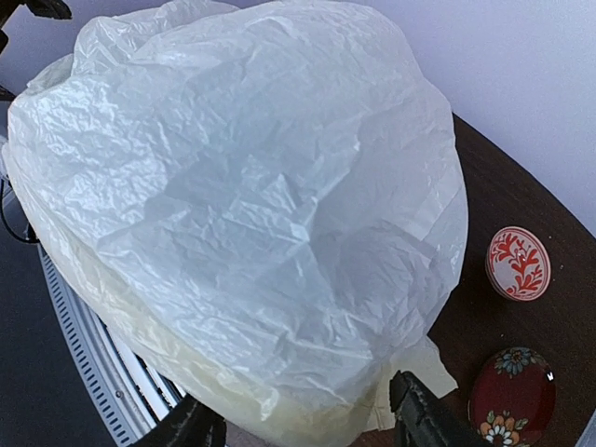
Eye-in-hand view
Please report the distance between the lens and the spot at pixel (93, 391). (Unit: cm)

That's 35.6 centimetres.

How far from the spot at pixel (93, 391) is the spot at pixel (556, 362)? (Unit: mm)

approx 713 millimetres

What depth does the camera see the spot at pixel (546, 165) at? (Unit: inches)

Roughly 18.8 inches.

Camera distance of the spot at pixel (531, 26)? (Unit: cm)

Maybe 35.0 centimetres.

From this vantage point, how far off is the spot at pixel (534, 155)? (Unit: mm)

The camera is 493 millimetres from the spot at pixel (534, 155).

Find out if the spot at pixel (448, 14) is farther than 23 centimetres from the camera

Yes.

